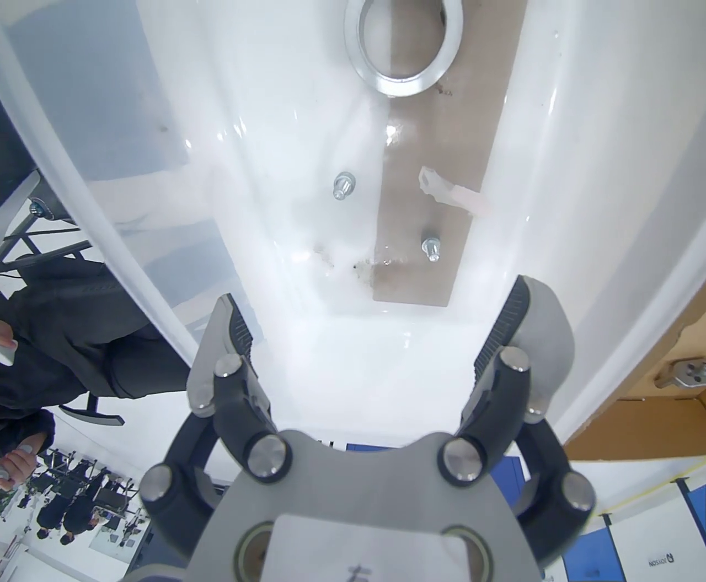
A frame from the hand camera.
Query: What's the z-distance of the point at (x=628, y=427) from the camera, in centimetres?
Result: 25.6 cm
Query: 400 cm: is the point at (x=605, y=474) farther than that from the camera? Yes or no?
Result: no
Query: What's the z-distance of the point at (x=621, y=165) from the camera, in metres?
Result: 0.145 m
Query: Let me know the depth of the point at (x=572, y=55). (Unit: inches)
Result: 4.6 in
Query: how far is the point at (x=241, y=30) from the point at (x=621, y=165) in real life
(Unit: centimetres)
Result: 21.5 cm
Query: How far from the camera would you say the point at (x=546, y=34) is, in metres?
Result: 0.114 m
